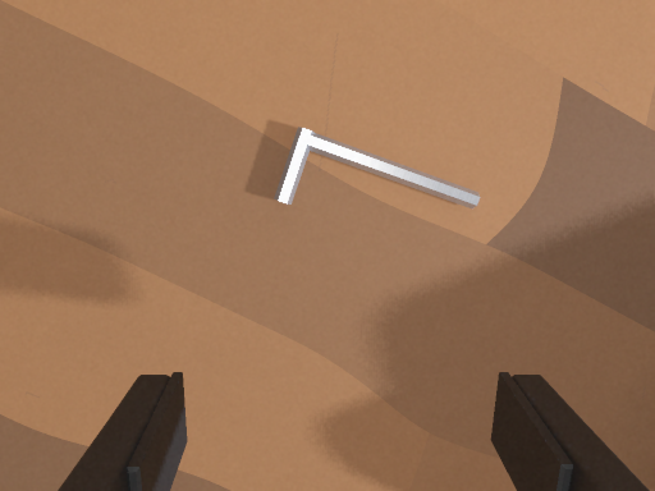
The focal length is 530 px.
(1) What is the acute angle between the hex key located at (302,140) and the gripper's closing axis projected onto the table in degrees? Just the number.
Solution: 19
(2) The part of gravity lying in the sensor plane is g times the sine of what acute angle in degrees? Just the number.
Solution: 9
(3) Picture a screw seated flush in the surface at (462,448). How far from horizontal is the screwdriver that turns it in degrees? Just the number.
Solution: 90
